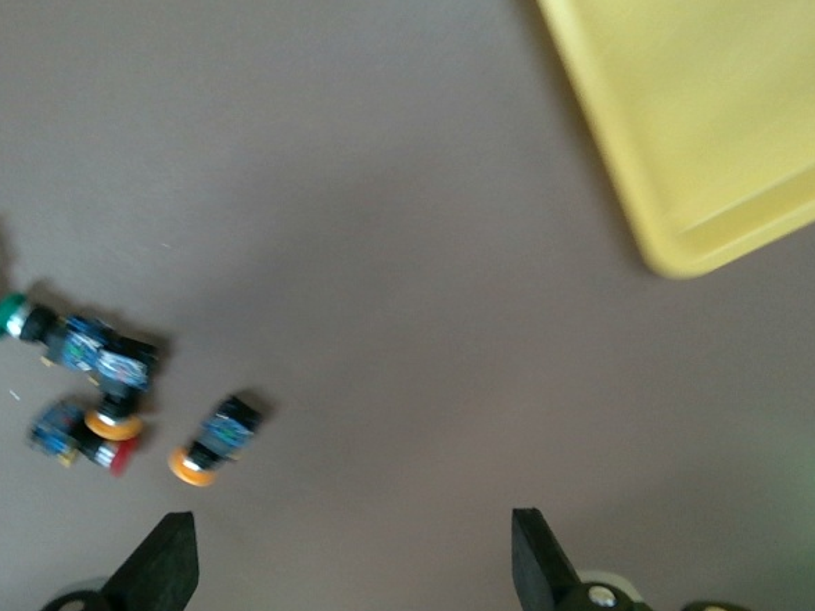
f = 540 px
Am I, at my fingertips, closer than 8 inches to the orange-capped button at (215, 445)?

No

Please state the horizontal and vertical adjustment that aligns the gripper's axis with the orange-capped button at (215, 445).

5.4 inches left; 3.1 inches down

